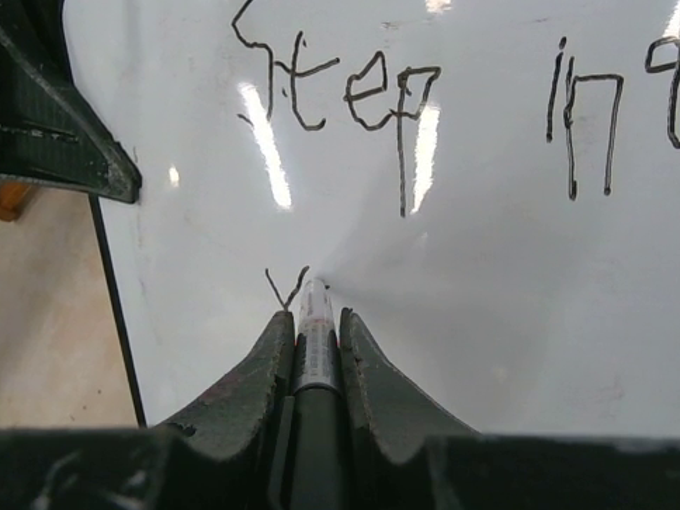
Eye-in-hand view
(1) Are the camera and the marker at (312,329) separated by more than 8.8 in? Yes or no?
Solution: no
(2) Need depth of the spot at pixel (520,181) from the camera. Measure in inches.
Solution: 7.2 in
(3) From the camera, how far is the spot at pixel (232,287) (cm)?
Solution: 24.5 cm
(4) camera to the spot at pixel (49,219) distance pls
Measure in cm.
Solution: 48.4 cm
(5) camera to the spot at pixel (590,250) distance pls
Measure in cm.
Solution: 17.9 cm
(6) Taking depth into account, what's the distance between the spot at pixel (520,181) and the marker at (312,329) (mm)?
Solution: 89 mm
